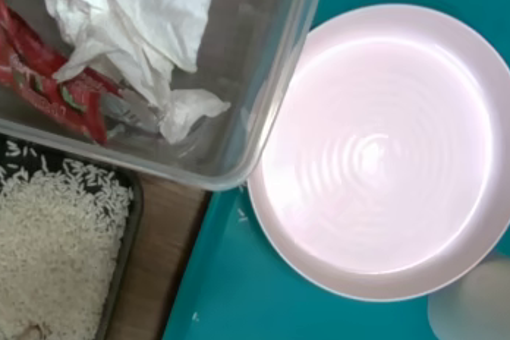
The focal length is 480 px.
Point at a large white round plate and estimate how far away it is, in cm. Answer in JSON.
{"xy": [387, 179], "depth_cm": 32.1}
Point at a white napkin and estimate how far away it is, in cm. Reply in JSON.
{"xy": [131, 16], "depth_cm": 25.1}
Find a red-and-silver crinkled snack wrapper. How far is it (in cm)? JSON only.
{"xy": [6, 49], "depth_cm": 25.4}
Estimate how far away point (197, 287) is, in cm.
32.2
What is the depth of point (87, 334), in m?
0.32
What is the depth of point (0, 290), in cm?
30.9
